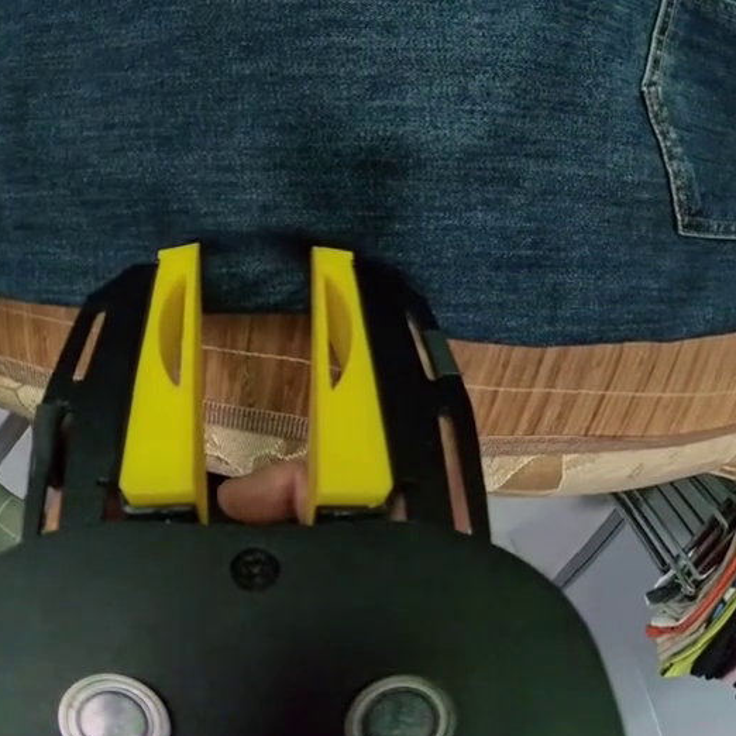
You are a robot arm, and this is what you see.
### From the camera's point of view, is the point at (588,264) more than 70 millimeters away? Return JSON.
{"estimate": true}

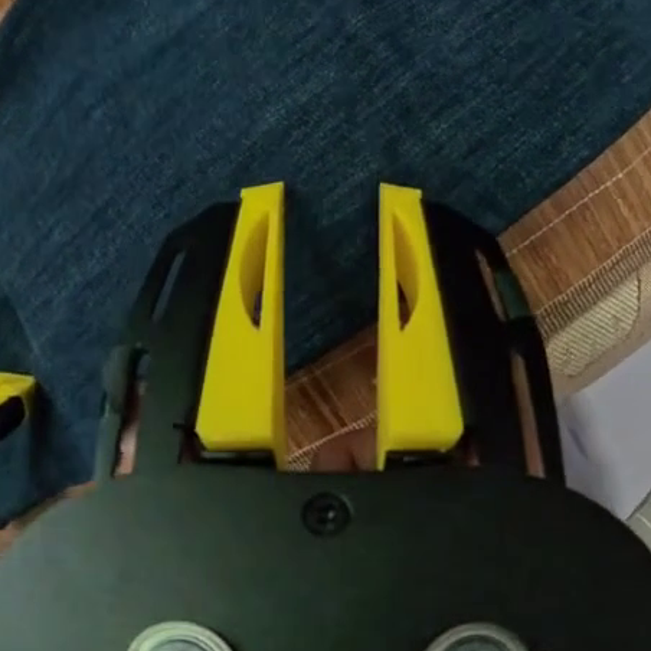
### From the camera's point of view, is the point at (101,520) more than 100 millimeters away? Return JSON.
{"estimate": false}

